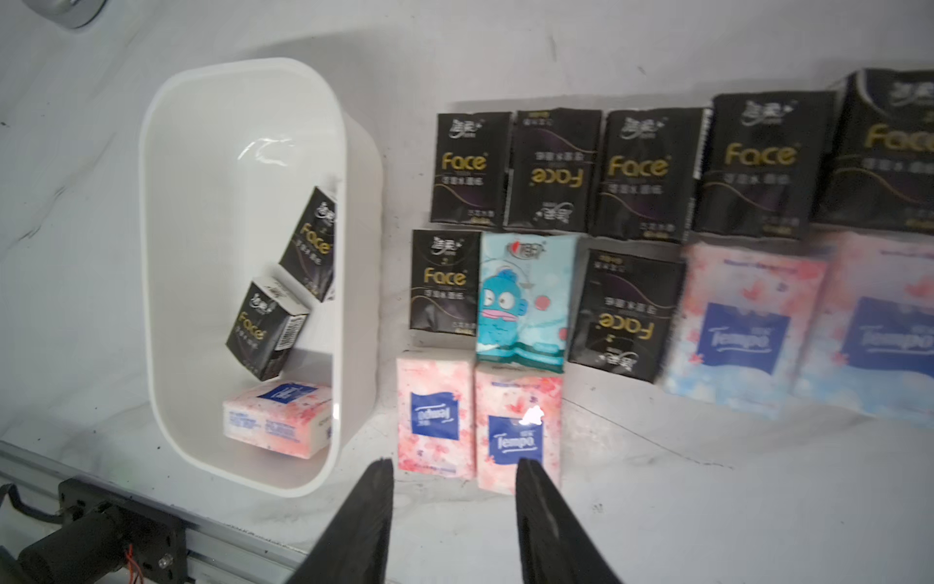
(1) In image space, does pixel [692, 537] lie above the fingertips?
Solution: No
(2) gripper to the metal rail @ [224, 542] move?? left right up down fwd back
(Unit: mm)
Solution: 228 mm to the left, 260 mm down, 120 mm forward
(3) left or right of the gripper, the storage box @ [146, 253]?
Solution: Left
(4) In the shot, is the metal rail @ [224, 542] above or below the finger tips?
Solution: Below
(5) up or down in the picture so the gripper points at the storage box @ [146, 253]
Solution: Up
